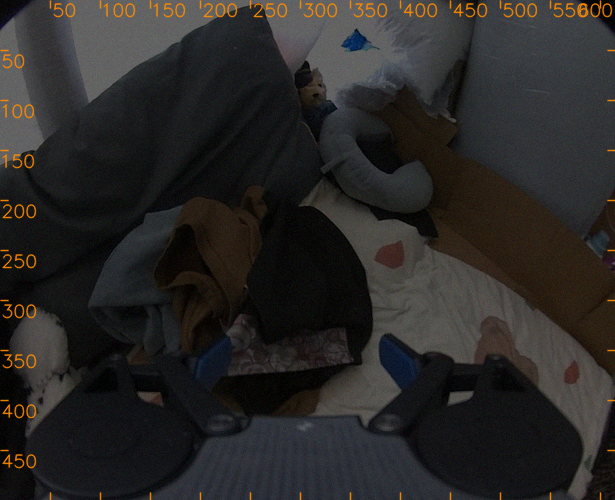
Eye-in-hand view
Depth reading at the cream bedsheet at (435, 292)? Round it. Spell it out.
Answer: twenty-two inches
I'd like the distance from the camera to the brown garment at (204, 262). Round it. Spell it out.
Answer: fourteen inches
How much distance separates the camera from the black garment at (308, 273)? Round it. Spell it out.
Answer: fifteen inches
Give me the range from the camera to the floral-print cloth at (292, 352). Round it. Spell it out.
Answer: fourteen inches
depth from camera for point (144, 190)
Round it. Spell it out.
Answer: fifteen inches
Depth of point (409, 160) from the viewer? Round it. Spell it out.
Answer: twenty-seven inches
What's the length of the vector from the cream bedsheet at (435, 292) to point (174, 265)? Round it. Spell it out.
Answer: nineteen inches
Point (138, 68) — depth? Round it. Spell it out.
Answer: twelve inches
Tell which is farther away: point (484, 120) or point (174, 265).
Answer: point (484, 120)
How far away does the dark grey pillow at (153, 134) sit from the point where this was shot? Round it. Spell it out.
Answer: fourteen inches
